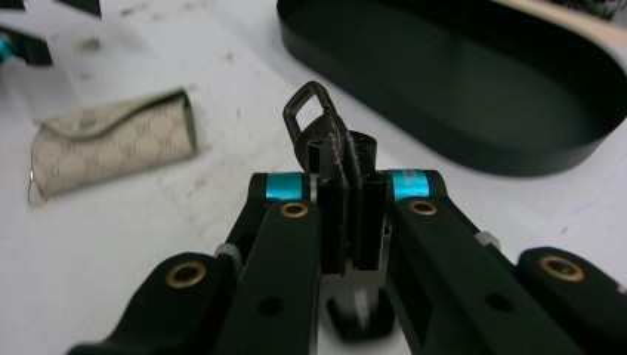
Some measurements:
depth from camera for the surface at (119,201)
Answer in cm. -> about 21.6 cm
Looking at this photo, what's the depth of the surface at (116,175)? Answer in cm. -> about 22.4 cm
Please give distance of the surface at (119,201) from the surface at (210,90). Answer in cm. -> about 11.8 cm
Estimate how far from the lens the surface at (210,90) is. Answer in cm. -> about 27.8 cm
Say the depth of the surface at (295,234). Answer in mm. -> about 68 mm
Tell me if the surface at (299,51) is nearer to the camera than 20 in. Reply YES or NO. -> YES
